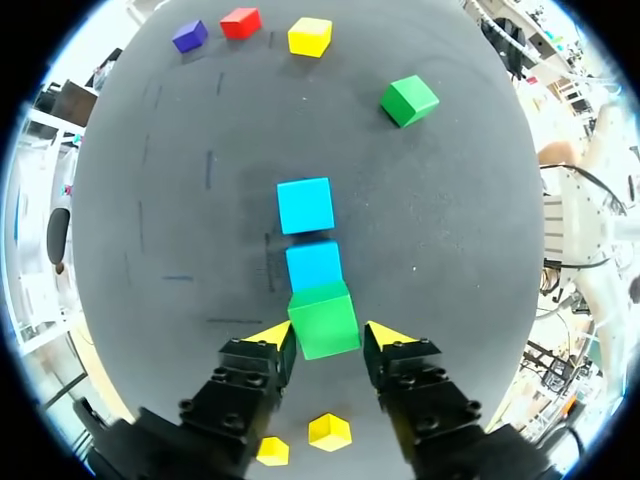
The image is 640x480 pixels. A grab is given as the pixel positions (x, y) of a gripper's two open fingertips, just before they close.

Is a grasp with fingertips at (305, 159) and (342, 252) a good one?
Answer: Yes

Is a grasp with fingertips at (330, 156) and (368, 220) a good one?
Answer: No

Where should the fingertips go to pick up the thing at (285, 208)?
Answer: [[268, 215], [345, 204]]

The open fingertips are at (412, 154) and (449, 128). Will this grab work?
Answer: No

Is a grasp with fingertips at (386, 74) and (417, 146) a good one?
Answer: Yes

